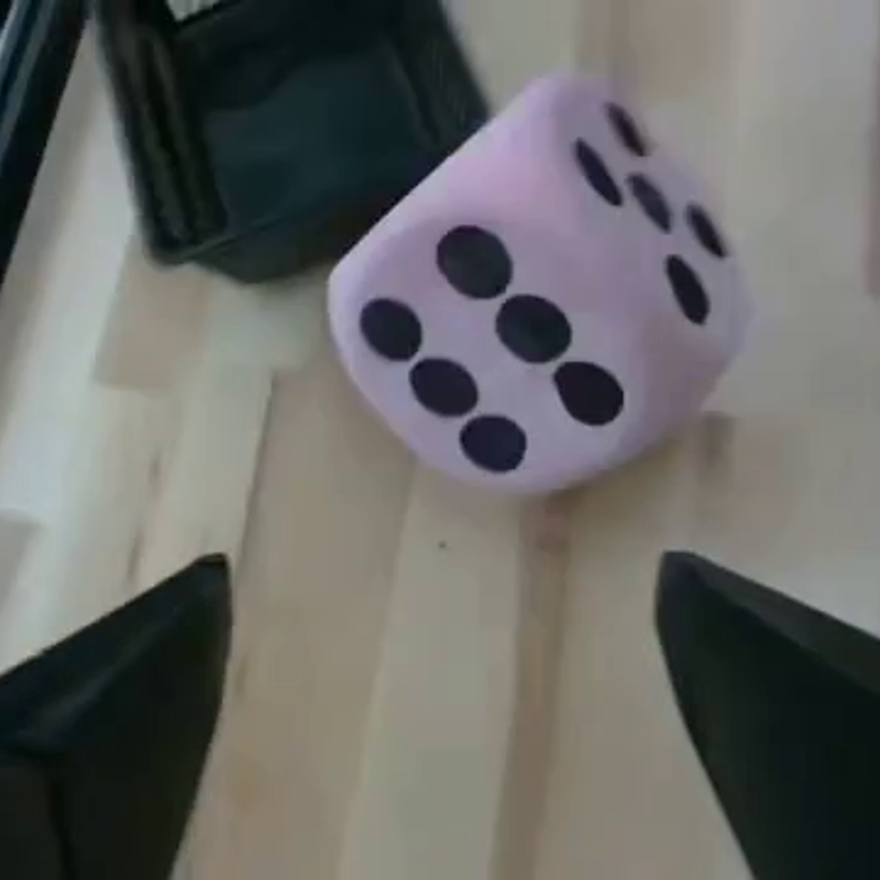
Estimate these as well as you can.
Approach-axis distance from fingertips to the black basket at pixel column 301, row 101, please. Give it in centimeters. No need to be exact. Answer: Approximately 24 centimetres.
on the wrist cam picture how far up or down is the black basket at pixel column 301, row 101 from where the fingers aim
Give it in centimeters. No need to be exact. Answer: Up by 8 centimetres.
sideways move needed to align with the black basket at pixel column 301, row 101? Give it in centimeters. No need to be exact. Answer: Left by 4 centimetres.
